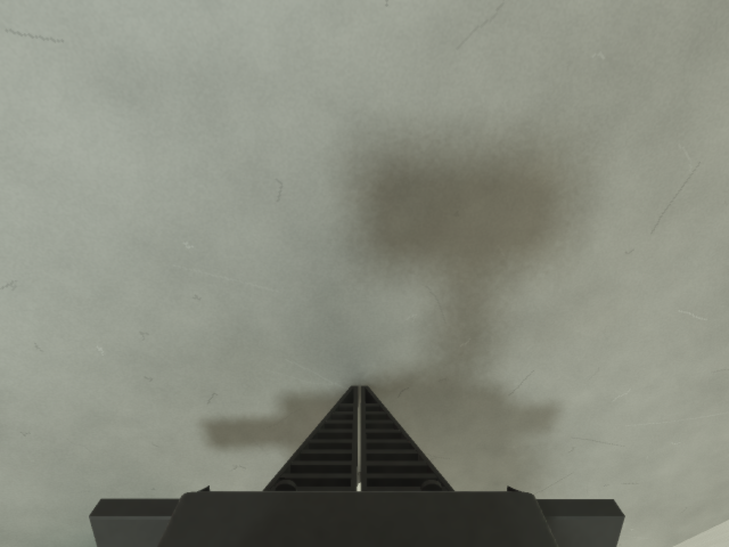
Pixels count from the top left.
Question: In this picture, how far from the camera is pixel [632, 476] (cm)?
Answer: ~21.4cm

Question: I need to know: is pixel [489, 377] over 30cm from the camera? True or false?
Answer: False

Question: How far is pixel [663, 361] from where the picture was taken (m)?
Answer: ~0.168m

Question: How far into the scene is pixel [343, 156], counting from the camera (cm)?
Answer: ~10.9cm

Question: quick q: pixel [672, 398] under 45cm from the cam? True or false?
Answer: True

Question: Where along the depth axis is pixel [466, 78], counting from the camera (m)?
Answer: ~0.102m

